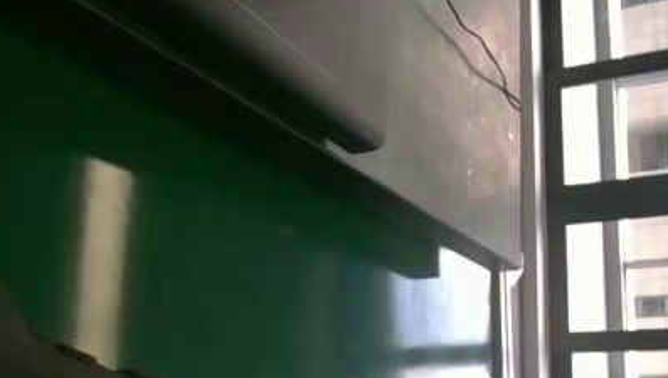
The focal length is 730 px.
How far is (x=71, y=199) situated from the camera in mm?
321

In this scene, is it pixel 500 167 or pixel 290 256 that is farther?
pixel 500 167

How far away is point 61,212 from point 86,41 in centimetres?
7.1

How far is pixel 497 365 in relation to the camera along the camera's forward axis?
681mm

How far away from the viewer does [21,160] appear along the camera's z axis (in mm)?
305

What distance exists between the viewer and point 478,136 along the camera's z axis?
0.622 m

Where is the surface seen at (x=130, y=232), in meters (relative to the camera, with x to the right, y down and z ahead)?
(-0.089, 0.021, 0.343)

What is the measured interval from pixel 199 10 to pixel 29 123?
0.080 meters

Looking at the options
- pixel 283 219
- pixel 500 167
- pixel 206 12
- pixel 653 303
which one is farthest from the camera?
pixel 653 303

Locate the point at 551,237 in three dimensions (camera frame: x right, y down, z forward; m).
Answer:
(0.801, 0.178, 2.585)

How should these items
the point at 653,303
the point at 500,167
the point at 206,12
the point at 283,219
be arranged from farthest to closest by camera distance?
1. the point at 653,303
2. the point at 500,167
3. the point at 283,219
4. the point at 206,12

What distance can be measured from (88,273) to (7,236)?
38mm

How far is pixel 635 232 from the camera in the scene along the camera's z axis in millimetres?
2385

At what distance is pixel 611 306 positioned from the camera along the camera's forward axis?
235.8 centimetres

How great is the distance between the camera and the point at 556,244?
8.423 feet

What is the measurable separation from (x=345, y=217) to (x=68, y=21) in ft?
0.761

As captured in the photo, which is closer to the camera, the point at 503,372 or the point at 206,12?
the point at 206,12

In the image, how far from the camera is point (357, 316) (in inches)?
19.36

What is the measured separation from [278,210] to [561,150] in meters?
2.415

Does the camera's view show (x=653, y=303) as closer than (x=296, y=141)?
No

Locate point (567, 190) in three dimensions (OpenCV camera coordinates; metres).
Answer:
(0.866, 0.004, 2.599)

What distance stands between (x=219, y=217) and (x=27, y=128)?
109 millimetres

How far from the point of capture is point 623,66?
2613 millimetres
